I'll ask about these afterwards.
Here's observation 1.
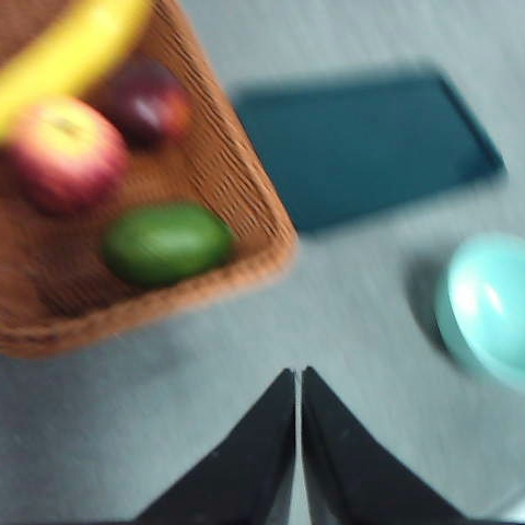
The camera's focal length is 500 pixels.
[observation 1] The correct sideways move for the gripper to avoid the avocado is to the right.
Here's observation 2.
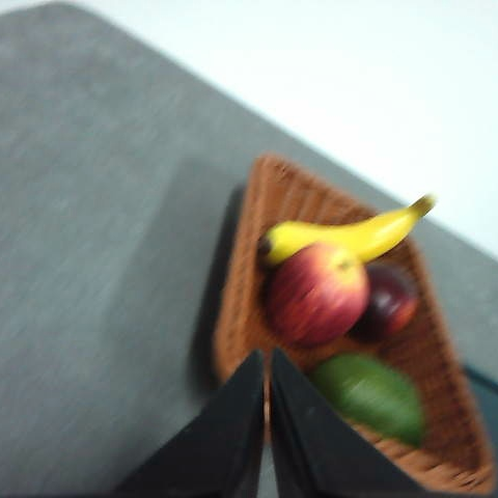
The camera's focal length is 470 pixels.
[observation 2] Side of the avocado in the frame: right.
